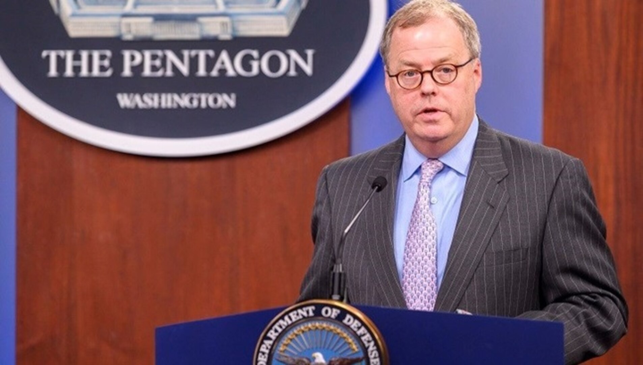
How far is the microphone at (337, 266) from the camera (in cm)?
485.4
